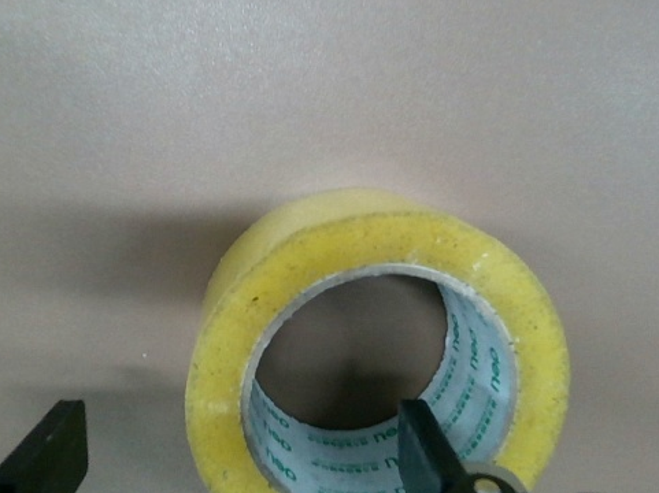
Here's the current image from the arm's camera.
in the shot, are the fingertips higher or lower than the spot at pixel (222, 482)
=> higher
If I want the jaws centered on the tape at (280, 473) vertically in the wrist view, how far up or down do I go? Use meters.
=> down: 0.011
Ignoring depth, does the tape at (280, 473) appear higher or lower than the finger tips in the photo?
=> lower
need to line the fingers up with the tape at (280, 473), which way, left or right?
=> right
